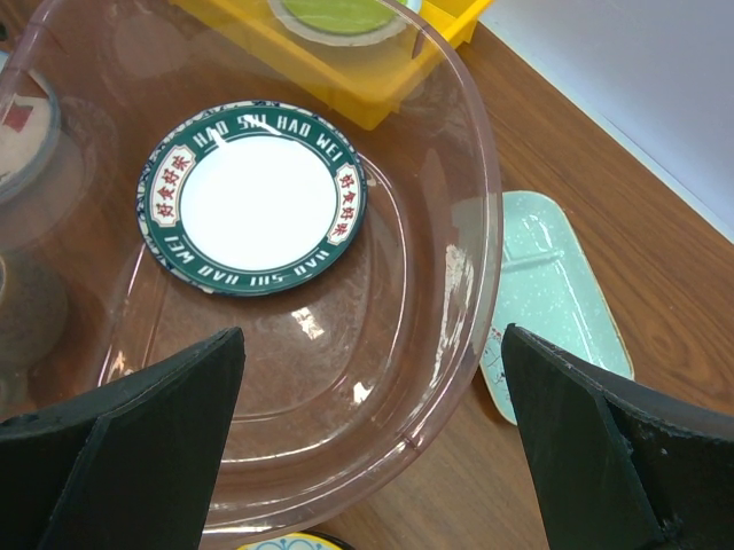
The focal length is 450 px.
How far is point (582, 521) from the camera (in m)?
0.092
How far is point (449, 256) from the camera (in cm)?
34.8
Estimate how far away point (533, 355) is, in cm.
12.0
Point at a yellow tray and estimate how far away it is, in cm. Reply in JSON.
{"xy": [362, 83], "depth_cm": 42.3}
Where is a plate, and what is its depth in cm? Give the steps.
Position in the image: (254, 189)
Edges: (138, 198), (366, 198)
Size in the image = 366 − 138 = 228 px
Real size ≈ 21.1 cm
Depth = focal length × real size ÷ size in the image = 450 × 21.1 ÷ 228 = 41.6 cm
